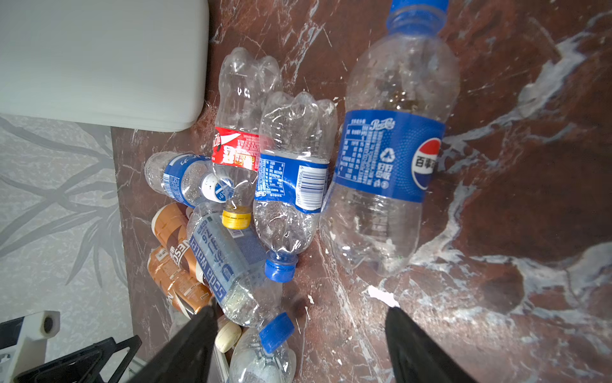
If someone looked at this image through the back of the sheet, on which side of the Pepsi bottle @ (390, 159) would they see the red-label bottle @ (236, 149), left or right?
Answer:
Right.
In the picture, if the red-label bottle @ (236, 149) slid a little to the left, would the sideways gap between the red-label bottle @ (236, 149) and the Pepsi bottle @ (390, 159) widen?
Answer:
Yes.
